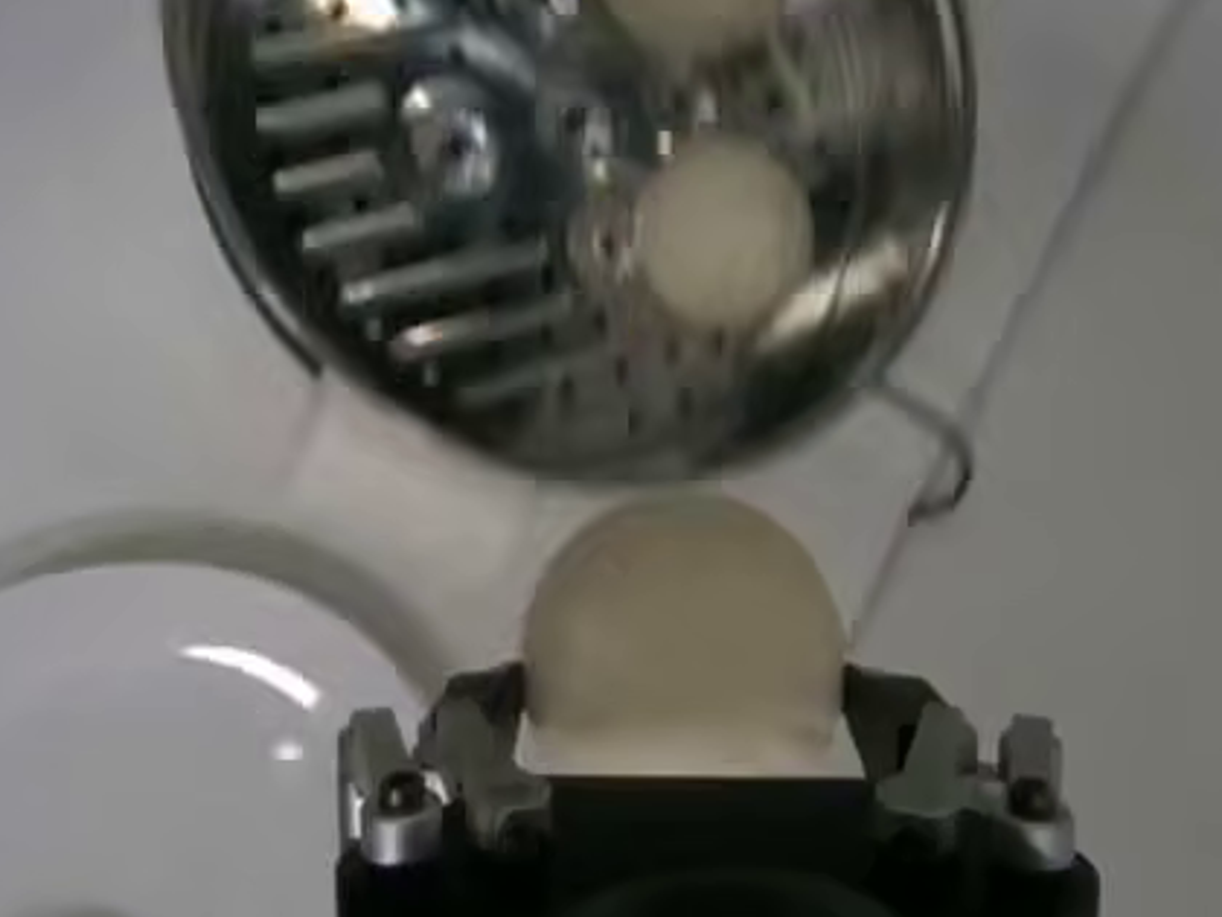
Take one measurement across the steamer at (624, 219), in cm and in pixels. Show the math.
Physical span: about 27.8 cm
Edge pixels: (210, 219), (958, 219)
Span in the image = 958 - 210 = 748 px
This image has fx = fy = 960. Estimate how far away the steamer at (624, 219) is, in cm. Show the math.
Depth = focal length * physical span / span in the image = 960 * 27.8 / 748 = 35.7 cm
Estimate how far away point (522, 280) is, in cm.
38.6
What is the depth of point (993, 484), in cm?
65.4
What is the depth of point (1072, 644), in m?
0.683
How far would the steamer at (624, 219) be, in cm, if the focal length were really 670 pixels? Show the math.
Depth = focal length * physical span / span in the image = 670 * 27.8 / 748 = 24.9 cm
